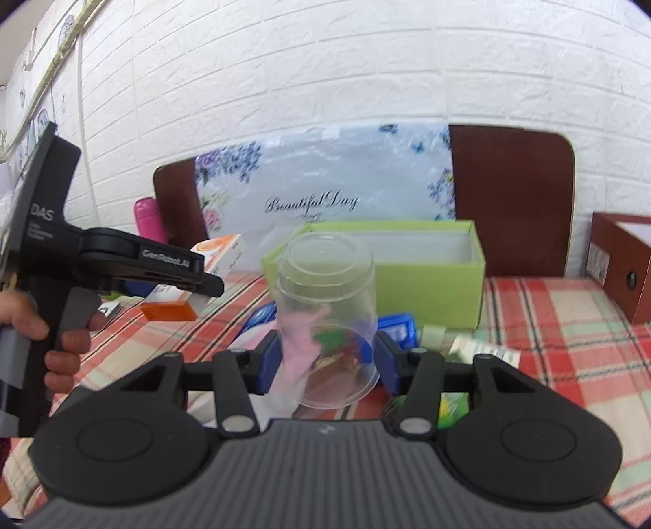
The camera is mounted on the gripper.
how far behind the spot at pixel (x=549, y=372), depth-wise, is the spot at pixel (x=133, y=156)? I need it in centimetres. About 40.0 centimetres.
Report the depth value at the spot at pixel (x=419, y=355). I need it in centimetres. About 9.5 centimetres.
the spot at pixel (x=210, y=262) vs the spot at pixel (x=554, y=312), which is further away The spot at pixel (x=554, y=312).
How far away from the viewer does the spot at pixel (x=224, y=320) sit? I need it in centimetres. About 43.7 centimetres.
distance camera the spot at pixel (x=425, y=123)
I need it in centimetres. About 40.8 centimetres.
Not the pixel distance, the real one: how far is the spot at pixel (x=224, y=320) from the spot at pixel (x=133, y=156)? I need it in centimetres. About 55.5 centimetres.
